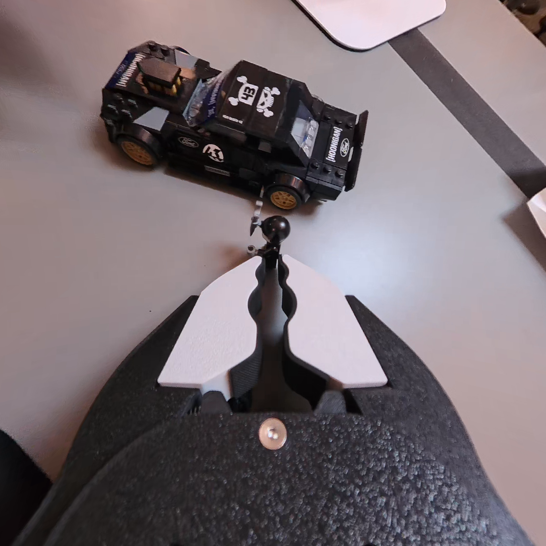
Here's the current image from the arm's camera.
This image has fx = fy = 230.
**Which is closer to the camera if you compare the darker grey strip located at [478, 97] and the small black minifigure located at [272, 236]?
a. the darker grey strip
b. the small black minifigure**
b

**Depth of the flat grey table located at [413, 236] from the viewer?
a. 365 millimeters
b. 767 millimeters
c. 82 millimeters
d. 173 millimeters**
d

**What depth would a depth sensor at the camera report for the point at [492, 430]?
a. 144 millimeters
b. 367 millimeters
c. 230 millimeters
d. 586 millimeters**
a

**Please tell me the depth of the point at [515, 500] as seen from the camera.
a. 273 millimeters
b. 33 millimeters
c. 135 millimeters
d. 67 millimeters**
c

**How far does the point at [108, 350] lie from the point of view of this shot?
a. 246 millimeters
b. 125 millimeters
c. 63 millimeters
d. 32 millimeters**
b

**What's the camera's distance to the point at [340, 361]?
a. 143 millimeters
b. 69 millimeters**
b

